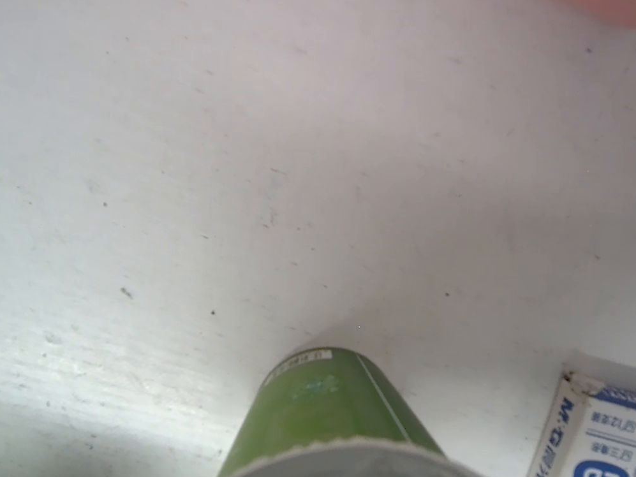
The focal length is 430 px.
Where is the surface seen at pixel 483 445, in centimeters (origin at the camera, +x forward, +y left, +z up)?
(14.0, -5.7, -6.7)

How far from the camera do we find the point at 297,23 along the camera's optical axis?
0.403 ft

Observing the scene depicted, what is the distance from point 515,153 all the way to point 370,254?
0.169 ft

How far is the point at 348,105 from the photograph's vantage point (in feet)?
0.411

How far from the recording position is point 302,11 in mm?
123

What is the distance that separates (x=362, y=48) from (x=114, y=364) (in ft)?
0.369

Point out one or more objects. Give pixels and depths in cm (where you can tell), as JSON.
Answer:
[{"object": "table", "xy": [55, 173], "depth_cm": 12.3}, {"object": "green cup", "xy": [323, 412]}]

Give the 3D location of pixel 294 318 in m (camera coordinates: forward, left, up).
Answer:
(0.131, 0.007, -0.023)

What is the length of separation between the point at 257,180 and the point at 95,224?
0.047 meters

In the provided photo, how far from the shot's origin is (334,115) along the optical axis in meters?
0.125

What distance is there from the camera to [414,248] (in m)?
0.131

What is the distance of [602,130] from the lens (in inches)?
5.13

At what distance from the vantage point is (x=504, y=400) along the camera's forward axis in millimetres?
138

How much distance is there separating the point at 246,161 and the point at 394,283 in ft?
0.182

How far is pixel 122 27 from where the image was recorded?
121mm
